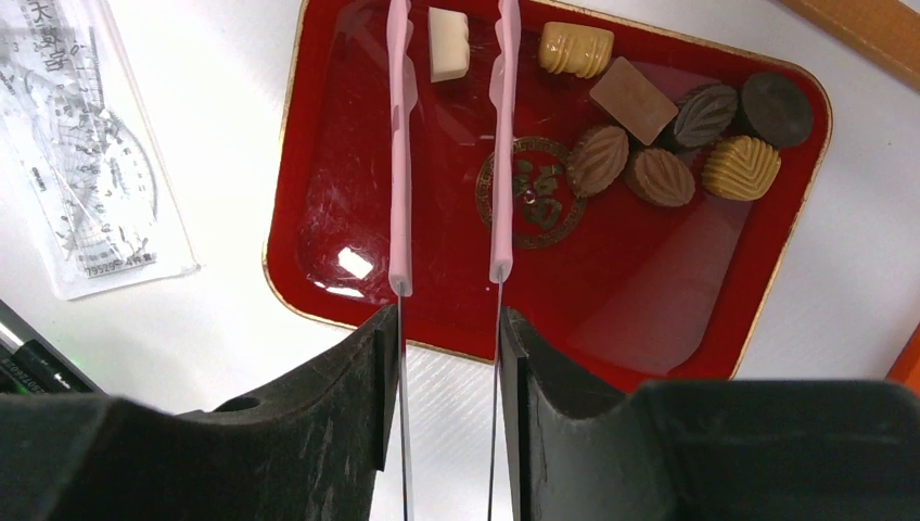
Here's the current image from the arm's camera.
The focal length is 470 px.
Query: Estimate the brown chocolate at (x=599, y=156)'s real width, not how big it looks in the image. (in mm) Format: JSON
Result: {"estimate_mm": 24}
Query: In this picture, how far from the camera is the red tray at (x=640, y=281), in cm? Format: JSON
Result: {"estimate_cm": 24.2}
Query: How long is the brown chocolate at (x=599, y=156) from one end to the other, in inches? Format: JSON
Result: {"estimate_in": 1.3}
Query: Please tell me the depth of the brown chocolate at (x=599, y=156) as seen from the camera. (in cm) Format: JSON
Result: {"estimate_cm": 21.4}
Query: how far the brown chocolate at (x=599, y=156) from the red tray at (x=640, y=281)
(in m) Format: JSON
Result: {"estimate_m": 0.071}
